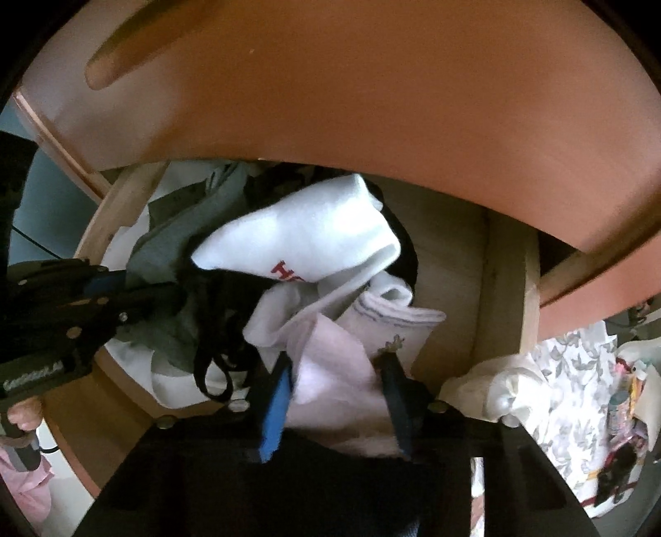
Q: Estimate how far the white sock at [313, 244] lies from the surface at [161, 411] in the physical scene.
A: A straight line from the surface at [161, 411] to the white sock at [313, 244] would be 0.191 meters long.
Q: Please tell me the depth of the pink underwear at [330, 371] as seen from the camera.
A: The depth of the pink underwear at [330, 371] is 0.102 meters.
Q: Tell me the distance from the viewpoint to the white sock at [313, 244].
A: The camera is separated from the white sock at [313, 244] by 0.103 meters.
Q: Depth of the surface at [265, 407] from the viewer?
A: The camera depth at the surface at [265, 407] is 0.076 meters.
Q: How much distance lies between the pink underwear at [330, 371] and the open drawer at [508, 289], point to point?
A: The distance of the pink underwear at [330, 371] from the open drawer at [508, 289] is about 0.114 meters.
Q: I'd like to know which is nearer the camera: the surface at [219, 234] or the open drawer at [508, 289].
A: Looking at the surface at [219, 234] and the open drawer at [508, 289], what sits nearer the lens is the surface at [219, 234].
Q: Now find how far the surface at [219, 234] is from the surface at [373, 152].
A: The distance separating the surface at [373, 152] and the surface at [219, 234] is roughly 0.075 meters.
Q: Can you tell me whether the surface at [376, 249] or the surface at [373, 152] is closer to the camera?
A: Between the surface at [376, 249] and the surface at [373, 152], the one closer to the camera is the surface at [373, 152].
